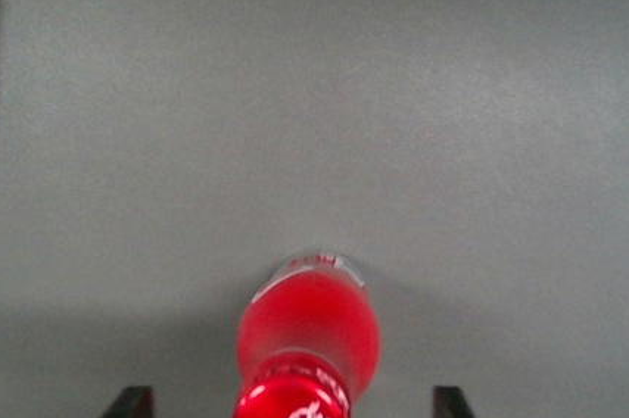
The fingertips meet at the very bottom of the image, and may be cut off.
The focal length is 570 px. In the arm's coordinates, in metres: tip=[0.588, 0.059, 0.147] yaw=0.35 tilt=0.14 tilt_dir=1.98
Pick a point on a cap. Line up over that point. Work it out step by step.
Cap: at (293, 408)
Spot straight below the gripper: (286, 404)
Gap right in the image ≈ 0.004 m
Gap up in the image ≈ 0.006 m
Image right, in the arm's axes = (cos(yaw), sin(yaw)) = (cos(0.35), sin(0.35)) = (0.939, 0.343)
Image up, in the arm's axes = (-sin(yaw), cos(yaw)) = (-0.343, 0.939)
Move = gap right × image right + gap up × image up = 0.004 × (0.939, 0.343) + 0.006 × (-0.343, 0.939) = (0.002, 0.007) m
New position = tip + move = (0.588, 0.059) + (0.002, 0.007) = (0.590, 0.066) m
Distance to move = √(0.002² + 0.007²) = 0.007 m
Lined up before moving (within 0.02 m)? 0.007 < 0.02, so yes
